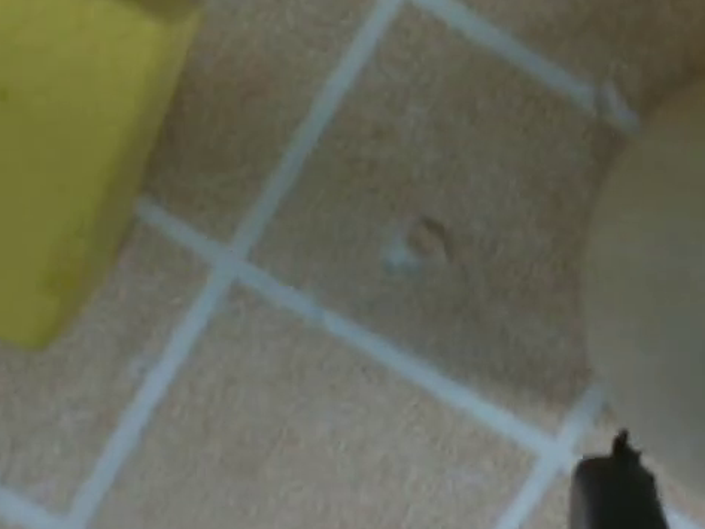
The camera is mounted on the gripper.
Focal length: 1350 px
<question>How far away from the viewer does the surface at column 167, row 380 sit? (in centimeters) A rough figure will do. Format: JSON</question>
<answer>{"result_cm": 18}</answer>
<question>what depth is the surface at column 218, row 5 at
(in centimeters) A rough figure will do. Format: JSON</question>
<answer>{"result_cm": 17}</answer>
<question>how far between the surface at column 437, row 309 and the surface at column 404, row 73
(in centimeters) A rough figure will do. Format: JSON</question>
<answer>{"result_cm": 3}</answer>
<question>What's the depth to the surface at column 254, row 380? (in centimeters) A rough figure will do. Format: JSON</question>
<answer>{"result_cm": 18}</answer>
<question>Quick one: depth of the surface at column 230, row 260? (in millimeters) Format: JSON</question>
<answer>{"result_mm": 174}</answer>
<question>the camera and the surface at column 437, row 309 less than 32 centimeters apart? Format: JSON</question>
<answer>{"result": true}</answer>
